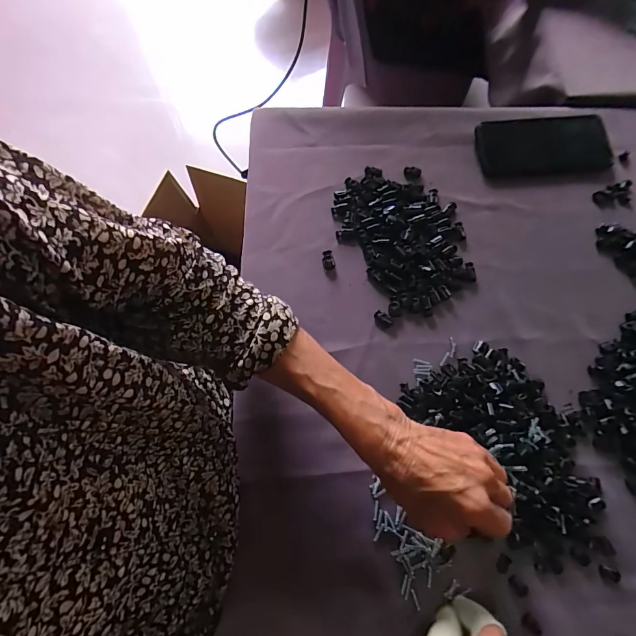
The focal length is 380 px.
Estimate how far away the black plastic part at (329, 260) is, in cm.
42.6
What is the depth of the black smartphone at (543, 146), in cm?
47.7
